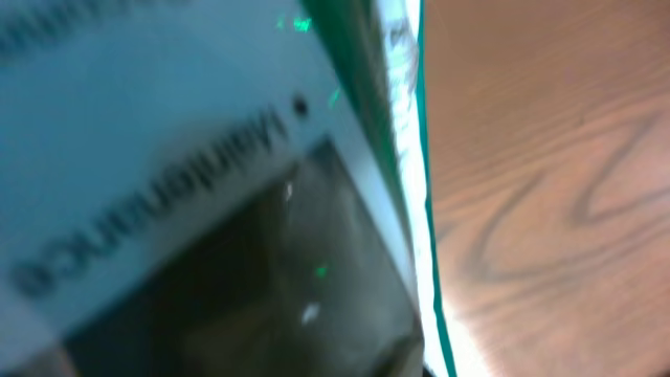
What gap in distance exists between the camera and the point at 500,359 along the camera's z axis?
0.885 ft

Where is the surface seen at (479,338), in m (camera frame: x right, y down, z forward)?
(0.113, 0.119, 0.268)

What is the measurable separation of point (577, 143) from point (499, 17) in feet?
0.395

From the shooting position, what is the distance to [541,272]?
27.3 centimetres

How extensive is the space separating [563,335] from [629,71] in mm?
225

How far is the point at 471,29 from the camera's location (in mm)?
266

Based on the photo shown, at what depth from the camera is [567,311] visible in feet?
0.902

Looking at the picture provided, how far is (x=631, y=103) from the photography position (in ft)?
0.916

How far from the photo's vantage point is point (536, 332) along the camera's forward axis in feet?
0.894

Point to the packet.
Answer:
[157, 157]

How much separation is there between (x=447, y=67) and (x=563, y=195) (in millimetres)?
140

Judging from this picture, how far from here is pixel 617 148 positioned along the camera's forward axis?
0.278 metres

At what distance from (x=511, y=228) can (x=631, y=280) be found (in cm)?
11.6

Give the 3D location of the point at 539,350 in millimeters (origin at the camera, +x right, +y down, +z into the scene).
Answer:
(164, 131, 273)

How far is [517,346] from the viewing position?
10.67 inches
